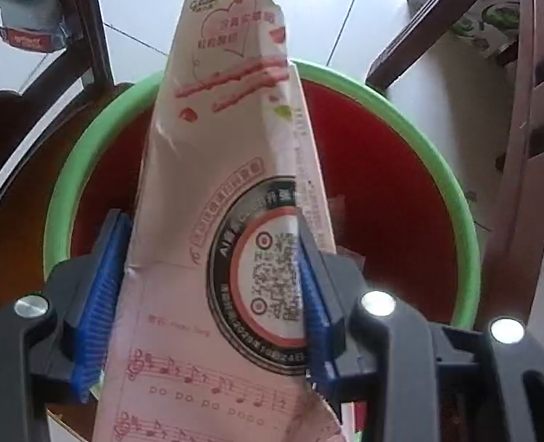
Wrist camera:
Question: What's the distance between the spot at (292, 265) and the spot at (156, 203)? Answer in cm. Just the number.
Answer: 3.5

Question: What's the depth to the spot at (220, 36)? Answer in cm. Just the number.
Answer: 10.3

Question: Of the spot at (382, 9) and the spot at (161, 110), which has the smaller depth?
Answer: spot at (161, 110)

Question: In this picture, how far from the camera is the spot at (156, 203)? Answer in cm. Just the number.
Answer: 10.2

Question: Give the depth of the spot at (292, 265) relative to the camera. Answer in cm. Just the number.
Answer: 9.6

